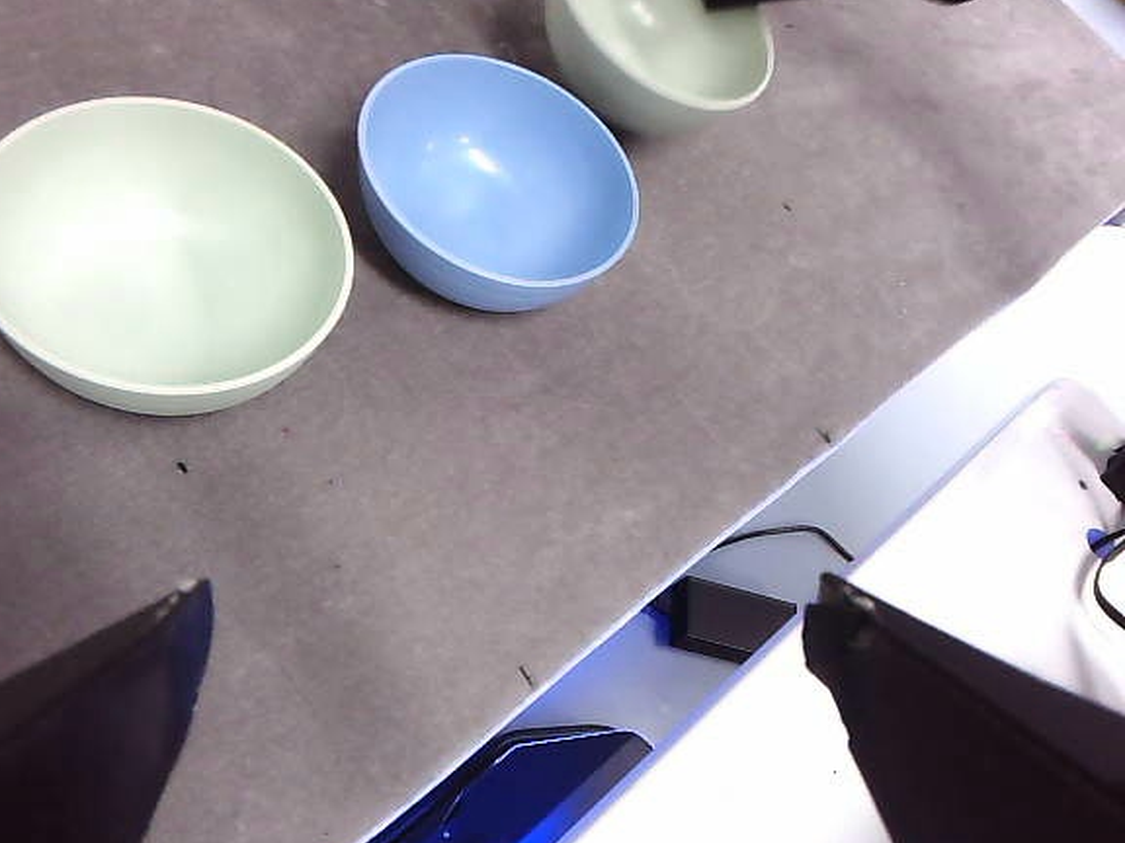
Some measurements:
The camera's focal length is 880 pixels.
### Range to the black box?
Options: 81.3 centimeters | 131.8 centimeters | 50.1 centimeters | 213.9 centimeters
131.8 centimeters

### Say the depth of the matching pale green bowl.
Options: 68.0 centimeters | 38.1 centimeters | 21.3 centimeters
38.1 centimeters

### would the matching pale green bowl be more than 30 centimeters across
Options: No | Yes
No

